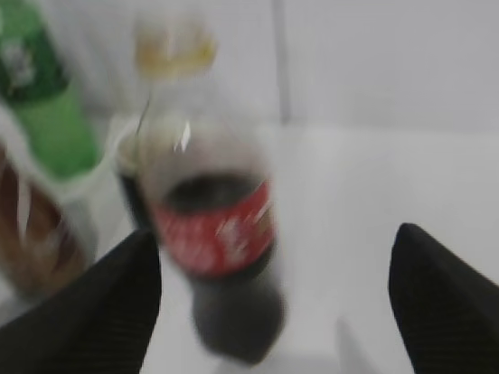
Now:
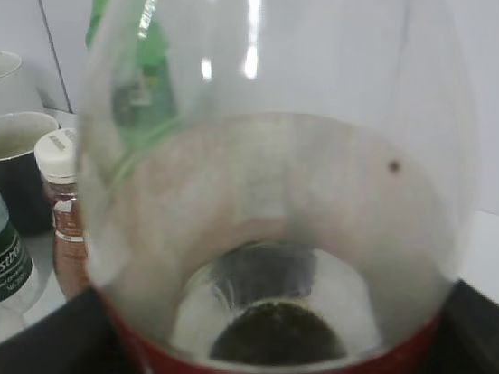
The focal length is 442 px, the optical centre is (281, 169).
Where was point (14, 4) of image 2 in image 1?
out of view
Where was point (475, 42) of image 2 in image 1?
out of view
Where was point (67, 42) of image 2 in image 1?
out of view
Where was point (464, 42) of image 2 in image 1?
out of view
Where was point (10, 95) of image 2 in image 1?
out of view
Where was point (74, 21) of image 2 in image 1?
out of view
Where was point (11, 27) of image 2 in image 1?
out of view
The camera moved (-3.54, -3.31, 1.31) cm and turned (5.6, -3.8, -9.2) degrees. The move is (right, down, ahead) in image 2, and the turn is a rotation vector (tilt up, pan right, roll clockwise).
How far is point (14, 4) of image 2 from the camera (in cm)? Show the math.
Match in image 1: out of view, so can't triangulate
Estimated depth: about 51.8 cm
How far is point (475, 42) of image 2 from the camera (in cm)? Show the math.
Match in image 1: out of view, so can't triangulate
Estimated depth: about 35.4 cm
